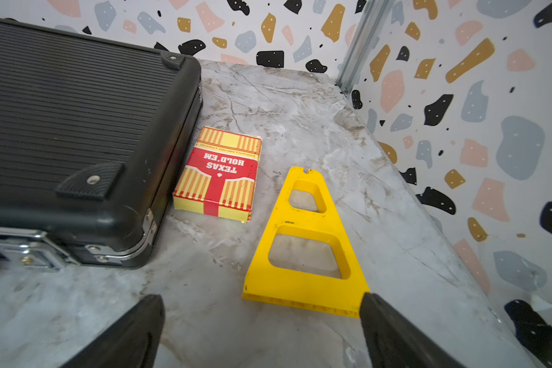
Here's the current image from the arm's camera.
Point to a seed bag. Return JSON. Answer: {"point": null}
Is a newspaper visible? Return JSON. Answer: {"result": false}
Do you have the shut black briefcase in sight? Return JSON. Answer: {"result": true}
